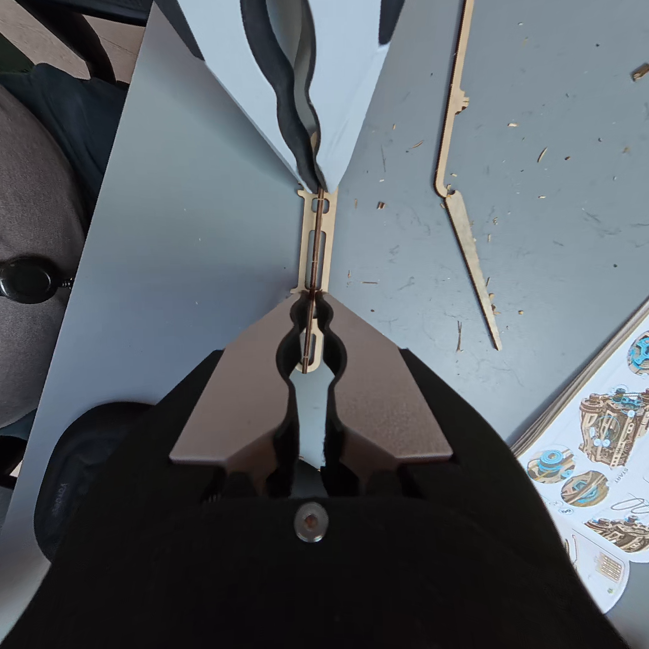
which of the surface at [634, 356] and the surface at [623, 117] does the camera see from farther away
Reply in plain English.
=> Comparing the surface at [623, 117] and the surface at [634, 356], the more distant object is the surface at [634, 356].
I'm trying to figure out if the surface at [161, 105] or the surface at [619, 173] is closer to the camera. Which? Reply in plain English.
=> Of the surface at [161, 105] and the surface at [619, 173], the shallower in depth is the surface at [161, 105].
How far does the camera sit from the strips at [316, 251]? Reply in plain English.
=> The camera sees the strips at [316, 251] at a depth of 0.149m.
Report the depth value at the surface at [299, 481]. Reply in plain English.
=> The image puts the surface at [299, 481] at a depth of 0.179m.
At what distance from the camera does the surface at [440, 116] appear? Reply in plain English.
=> The camera is separated from the surface at [440, 116] by 0.147m.
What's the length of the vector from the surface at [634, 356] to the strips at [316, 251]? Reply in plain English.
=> The estimated distance from the strips at [316, 251] to the surface at [634, 356] is 0.203m.
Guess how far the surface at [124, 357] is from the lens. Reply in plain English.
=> From where the picture was taken, the surface at [124, 357] is about 0.165m away.
